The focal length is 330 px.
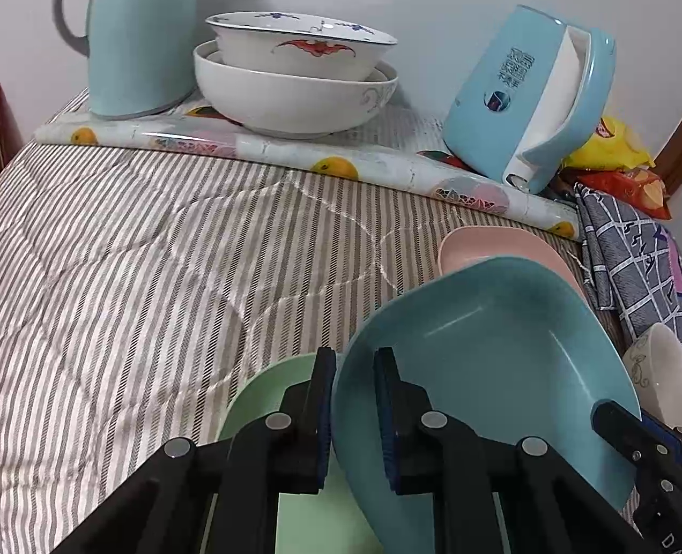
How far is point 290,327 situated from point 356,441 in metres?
0.090

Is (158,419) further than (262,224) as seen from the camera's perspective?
No

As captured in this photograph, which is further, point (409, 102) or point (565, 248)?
point (409, 102)

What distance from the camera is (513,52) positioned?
232 mm

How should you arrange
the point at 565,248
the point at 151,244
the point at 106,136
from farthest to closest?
the point at 565,248, the point at 106,136, the point at 151,244

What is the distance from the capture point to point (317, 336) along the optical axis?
0.620ft

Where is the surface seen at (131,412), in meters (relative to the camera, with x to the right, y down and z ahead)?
(-0.111, 0.072, 0.137)

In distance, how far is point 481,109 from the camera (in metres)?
0.280

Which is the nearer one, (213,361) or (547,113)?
(213,361)

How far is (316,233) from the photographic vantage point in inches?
9.13

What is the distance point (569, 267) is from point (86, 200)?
1.492 ft

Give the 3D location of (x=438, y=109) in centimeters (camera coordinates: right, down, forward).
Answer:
(13.3, -23.1, 39.9)

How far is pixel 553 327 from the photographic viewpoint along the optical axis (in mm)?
147

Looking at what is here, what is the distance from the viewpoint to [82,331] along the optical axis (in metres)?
0.151

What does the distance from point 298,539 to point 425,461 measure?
105mm

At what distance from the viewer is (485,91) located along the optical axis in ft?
0.887

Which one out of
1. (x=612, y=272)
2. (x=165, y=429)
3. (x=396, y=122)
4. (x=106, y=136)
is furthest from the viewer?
(x=396, y=122)

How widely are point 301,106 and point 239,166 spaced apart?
0.074 meters

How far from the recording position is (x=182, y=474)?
0.058 meters

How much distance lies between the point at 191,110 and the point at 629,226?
1.665 feet

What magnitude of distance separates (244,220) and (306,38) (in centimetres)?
14.0

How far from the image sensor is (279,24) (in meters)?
0.287

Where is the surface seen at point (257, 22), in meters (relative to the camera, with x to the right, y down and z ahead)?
(-0.095, -0.278, 0.273)
